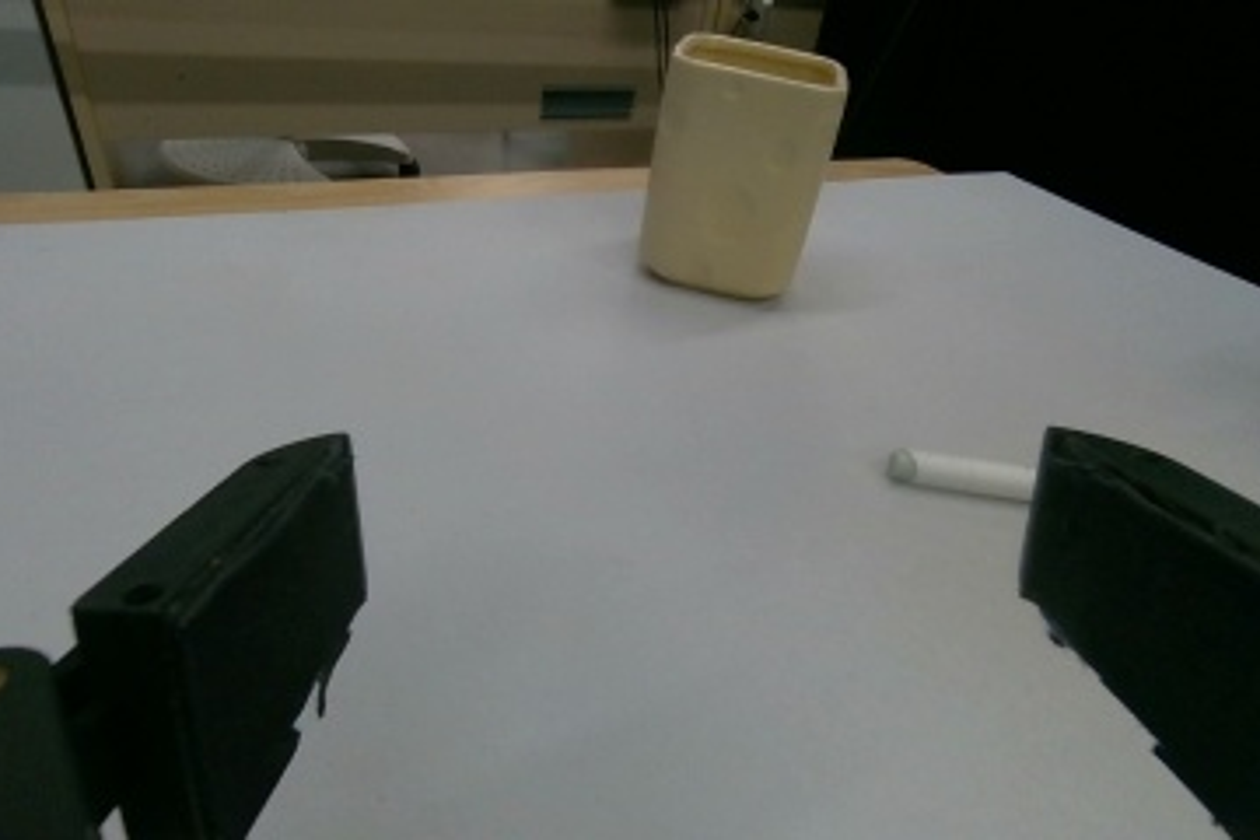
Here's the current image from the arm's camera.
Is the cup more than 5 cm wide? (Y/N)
Y
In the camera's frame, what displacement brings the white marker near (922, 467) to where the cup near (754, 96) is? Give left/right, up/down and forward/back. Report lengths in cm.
5.7 cm to the left, 16.0 cm up and 4.0 cm forward
